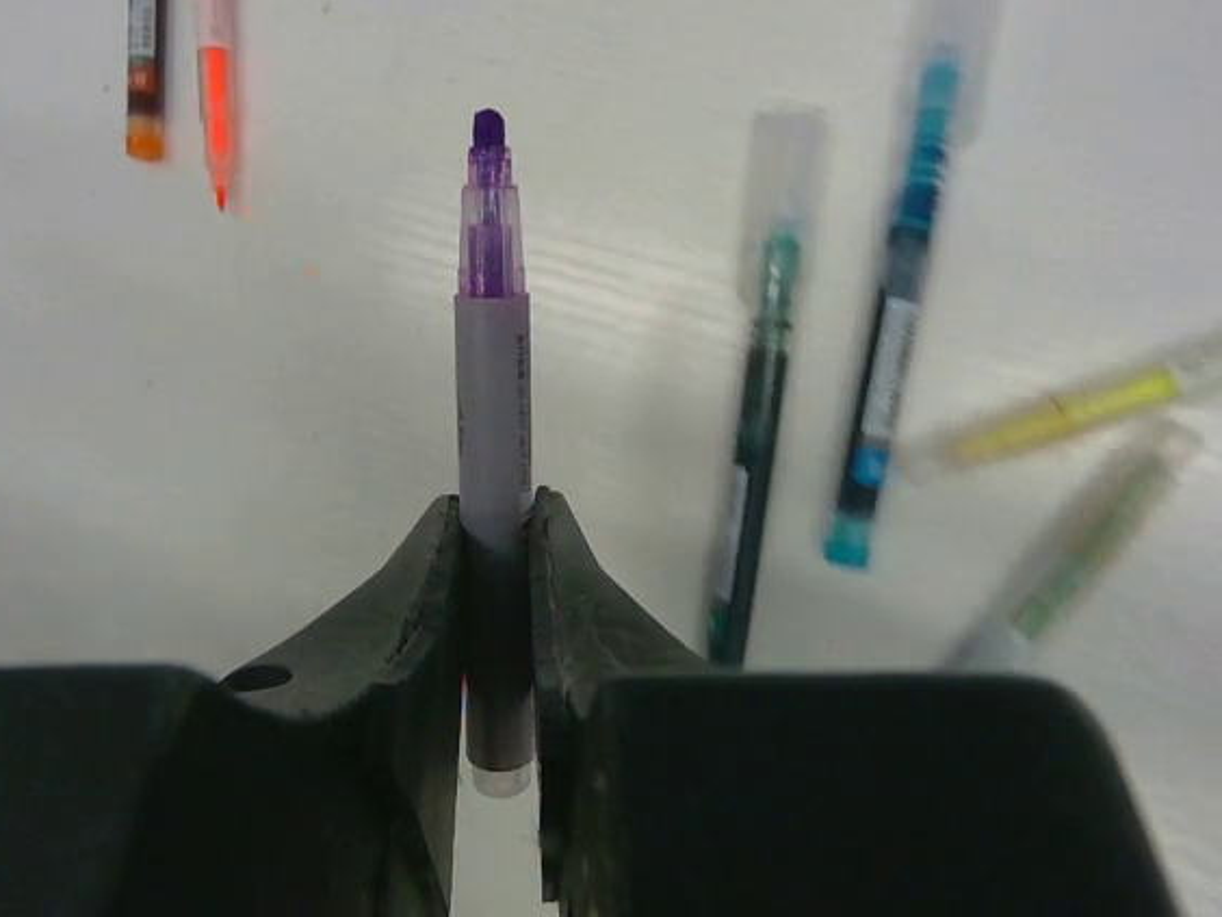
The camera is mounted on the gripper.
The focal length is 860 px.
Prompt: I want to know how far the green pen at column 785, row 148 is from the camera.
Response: 201 mm

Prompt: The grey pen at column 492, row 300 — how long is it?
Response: 101 mm

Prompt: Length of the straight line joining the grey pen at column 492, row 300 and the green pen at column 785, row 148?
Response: 116 mm

